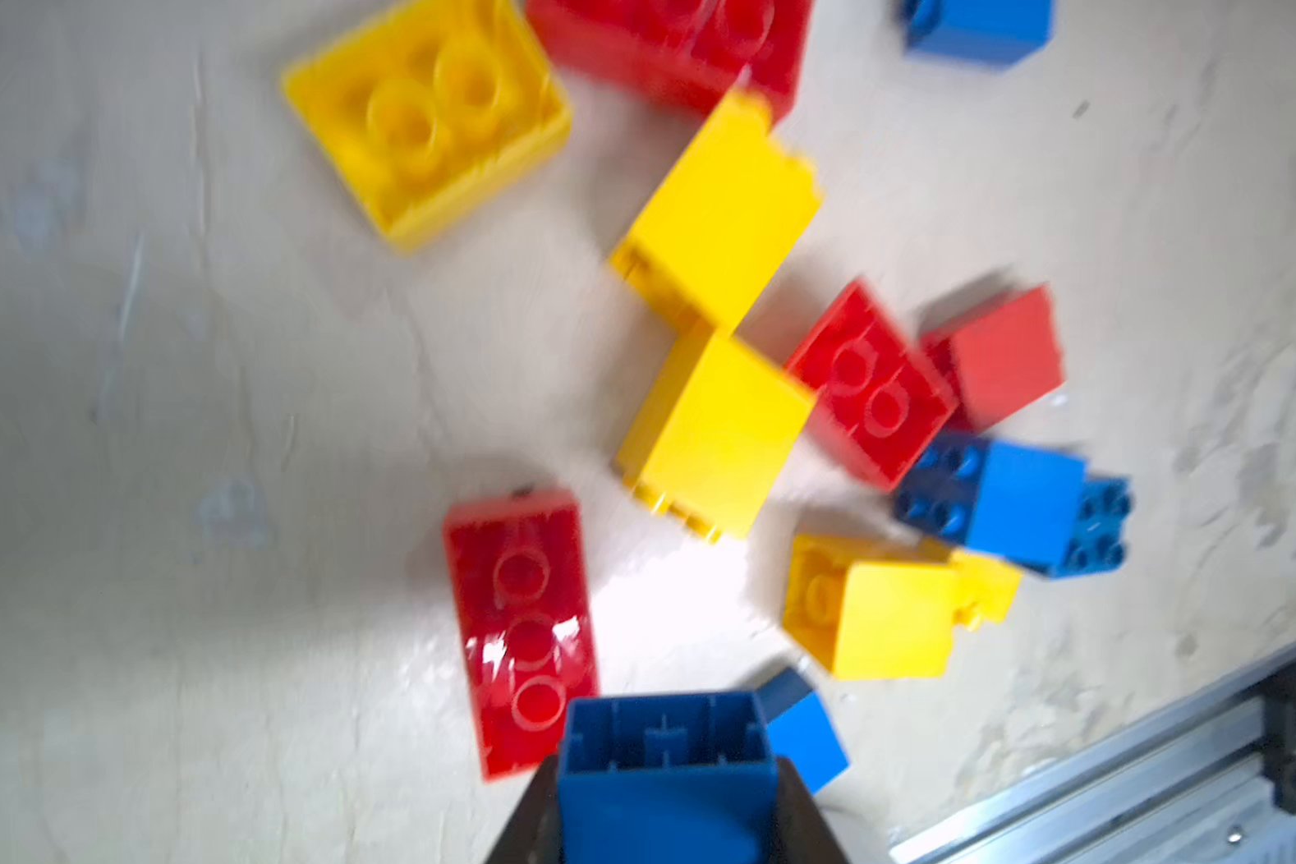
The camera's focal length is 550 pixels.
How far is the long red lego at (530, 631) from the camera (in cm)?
12.8
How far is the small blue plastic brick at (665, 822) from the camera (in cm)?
7.9
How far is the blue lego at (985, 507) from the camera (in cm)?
15.1
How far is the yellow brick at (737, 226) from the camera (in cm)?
12.3
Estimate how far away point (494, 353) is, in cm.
14.7
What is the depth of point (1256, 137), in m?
0.210
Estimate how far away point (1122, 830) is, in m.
0.246
